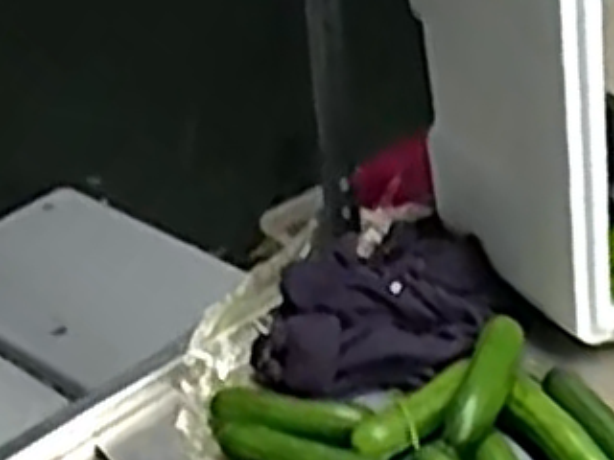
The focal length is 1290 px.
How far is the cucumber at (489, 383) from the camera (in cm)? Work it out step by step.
Opposite edges: (513, 320), (458, 450)
Actual size: about 9.3 cm
Size in the image = sqrt((513 - 458)^2 + (450 - 320)^2) = 141 px
Depth = focal length * actual size / size in the image = 1290 * 9.3 / 141 = 85.1 cm
